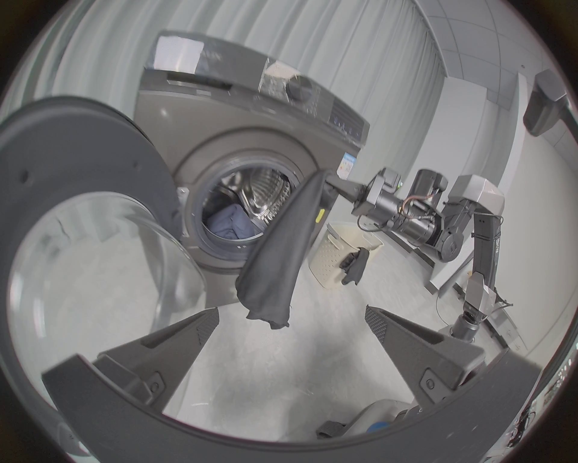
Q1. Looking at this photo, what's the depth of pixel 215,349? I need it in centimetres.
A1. 46.0 centimetres

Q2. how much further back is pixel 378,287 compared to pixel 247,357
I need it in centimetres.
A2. 62.9 centimetres

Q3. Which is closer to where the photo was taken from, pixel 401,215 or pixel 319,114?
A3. pixel 401,215

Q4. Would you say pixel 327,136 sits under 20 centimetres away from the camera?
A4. no

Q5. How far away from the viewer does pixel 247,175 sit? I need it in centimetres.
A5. 63.0 centimetres

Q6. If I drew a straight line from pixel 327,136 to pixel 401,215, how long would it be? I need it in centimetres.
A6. 27.8 centimetres

